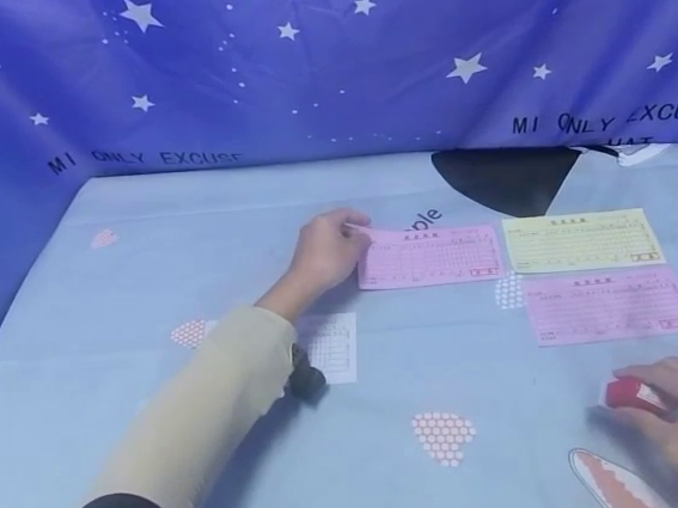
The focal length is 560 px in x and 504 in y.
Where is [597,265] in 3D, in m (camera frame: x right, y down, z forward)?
(0.285, 0.014, 0.602)

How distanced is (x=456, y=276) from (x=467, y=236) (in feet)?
0.205

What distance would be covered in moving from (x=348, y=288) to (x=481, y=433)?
212 mm

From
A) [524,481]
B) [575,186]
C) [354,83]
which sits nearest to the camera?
[524,481]

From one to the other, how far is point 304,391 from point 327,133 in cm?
33.5

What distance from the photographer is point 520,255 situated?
62.5 cm

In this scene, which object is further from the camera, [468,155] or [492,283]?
[468,155]

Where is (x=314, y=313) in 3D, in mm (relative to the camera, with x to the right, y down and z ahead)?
(-26, 71, 626)

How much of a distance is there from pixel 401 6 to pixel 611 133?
1.157 ft

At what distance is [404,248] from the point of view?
0.654 meters

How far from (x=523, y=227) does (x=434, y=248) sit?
0.111 m

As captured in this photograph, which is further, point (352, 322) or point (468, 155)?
point (468, 155)

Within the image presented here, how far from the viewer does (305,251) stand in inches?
22.76

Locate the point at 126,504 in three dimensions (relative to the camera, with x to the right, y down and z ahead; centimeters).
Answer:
(-13.3, 17.4, 38.4)

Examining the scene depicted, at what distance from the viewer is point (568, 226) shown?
63.7 centimetres

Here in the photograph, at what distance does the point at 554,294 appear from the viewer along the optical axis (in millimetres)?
593

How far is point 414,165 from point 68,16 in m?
0.435

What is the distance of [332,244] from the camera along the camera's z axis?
57.6 centimetres

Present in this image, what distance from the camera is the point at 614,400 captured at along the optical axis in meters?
0.452

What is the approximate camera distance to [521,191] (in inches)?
26.71

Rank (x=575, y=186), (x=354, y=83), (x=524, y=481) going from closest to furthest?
(x=524, y=481) → (x=354, y=83) → (x=575, y=186)

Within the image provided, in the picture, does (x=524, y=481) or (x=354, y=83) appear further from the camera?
(x=354, y=83)

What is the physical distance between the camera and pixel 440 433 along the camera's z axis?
531mm
